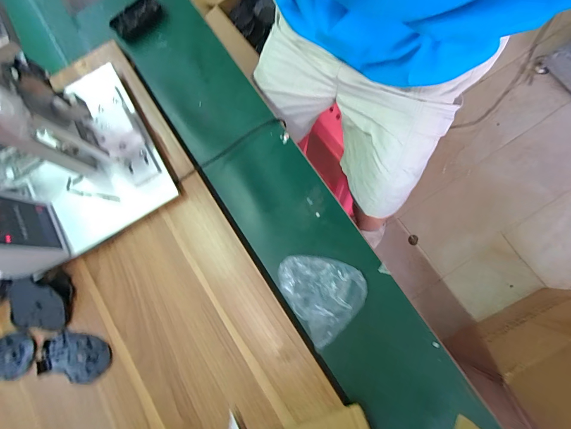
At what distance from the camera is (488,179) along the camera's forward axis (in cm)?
125.2

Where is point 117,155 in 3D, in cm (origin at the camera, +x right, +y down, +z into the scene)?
(-28.3, -9.9, 48.6)

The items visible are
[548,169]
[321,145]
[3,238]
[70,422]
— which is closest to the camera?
[3,238]

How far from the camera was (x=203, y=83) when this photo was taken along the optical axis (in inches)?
23.00

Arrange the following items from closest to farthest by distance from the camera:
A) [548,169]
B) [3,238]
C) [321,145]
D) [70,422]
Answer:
[3,238], [70,422], [321,145], [548,169]

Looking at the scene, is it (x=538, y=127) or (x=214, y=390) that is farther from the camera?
(x=538, y=127)

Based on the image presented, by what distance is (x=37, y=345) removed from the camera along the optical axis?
1.546ft

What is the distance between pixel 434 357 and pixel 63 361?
592 millimetres

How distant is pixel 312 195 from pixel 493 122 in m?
1.24

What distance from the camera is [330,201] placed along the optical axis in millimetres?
518

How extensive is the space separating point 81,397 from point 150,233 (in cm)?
27.8

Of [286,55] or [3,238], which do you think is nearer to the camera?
[3,238]

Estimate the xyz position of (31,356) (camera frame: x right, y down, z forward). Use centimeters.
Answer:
(-41.7, 23.2, 47.2)

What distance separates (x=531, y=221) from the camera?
1200mm

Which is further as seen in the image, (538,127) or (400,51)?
(538,127)

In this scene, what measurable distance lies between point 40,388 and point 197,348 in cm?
26.5

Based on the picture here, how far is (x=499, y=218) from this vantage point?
1.21 meters

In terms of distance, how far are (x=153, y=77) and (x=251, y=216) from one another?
0.36 meters

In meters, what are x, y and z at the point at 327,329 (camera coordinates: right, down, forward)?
(0.062, 0.170, 0.425)

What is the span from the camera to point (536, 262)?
3.780 feet

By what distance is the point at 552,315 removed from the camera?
87.3 cm

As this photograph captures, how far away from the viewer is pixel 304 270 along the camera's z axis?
45.8cm

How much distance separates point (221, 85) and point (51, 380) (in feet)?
1.95
